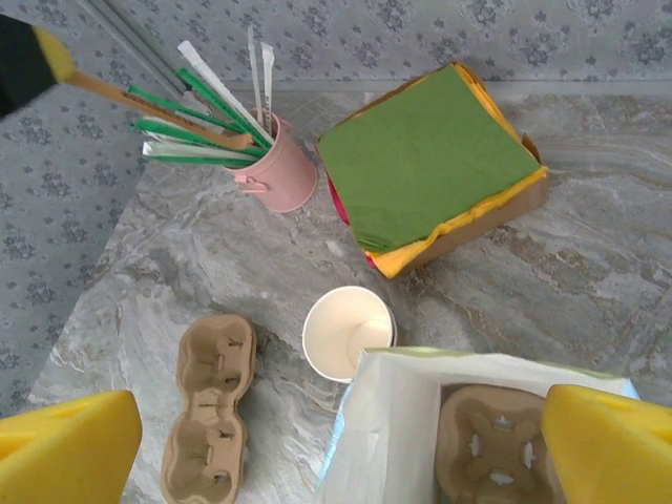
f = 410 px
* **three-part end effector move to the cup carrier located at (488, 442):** right 14.4 centimetres, then down 25.8 centimetres, then forward 20.4 centimetres
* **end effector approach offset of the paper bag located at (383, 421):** 10.5 centimetres
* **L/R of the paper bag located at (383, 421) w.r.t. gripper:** right
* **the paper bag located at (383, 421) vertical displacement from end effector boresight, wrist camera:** down 12.0 centimetres
